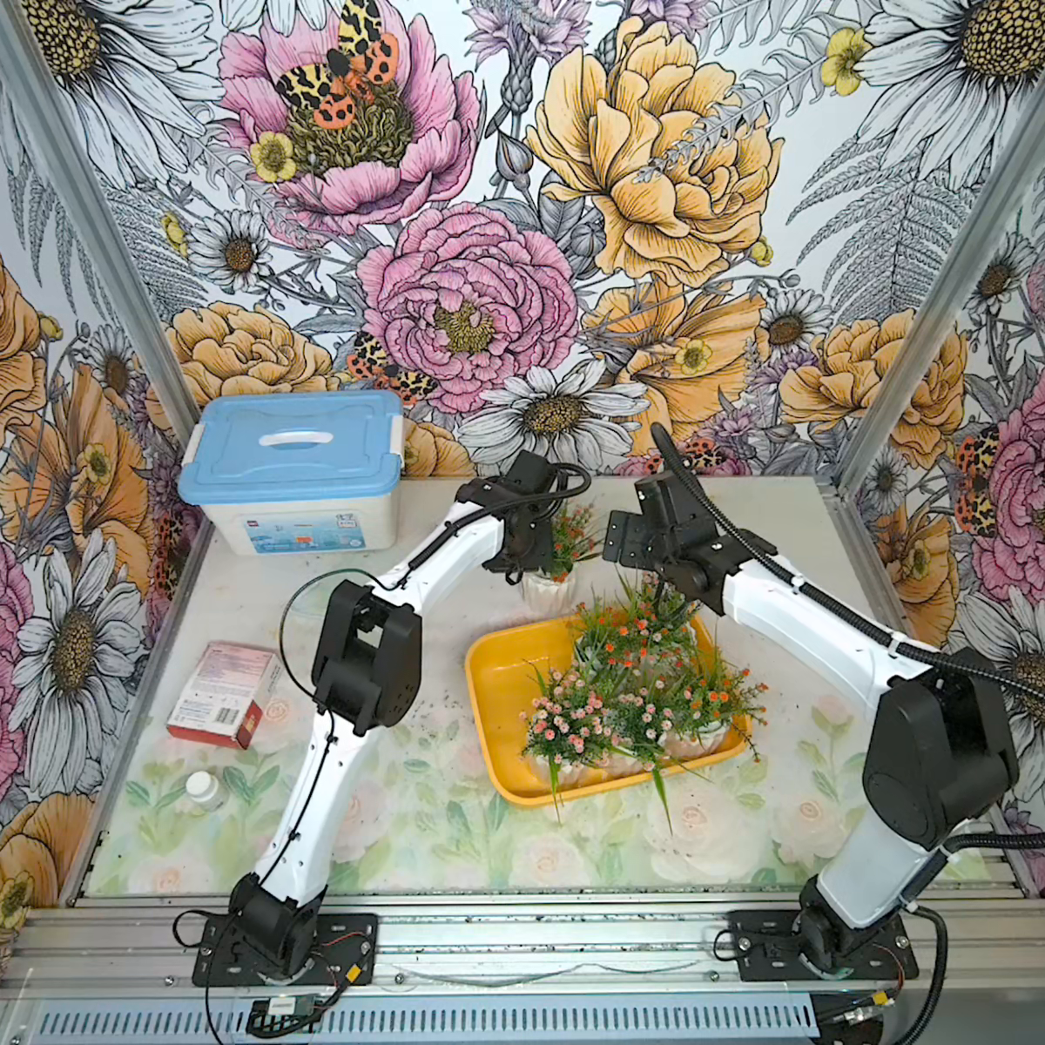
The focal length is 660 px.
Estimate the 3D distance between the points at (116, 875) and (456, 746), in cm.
44.0
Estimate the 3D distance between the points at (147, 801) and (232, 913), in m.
0.283
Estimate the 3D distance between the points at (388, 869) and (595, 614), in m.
0.415
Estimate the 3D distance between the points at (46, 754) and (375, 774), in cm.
40.0
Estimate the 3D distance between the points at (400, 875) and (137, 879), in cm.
32.3
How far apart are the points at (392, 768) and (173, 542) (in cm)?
56.8
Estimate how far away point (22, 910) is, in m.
0.774
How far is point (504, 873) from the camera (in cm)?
80.9
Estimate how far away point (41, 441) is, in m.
0.806
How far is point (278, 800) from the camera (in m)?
0.869
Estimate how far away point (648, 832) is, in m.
0.841
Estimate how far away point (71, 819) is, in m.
0.863
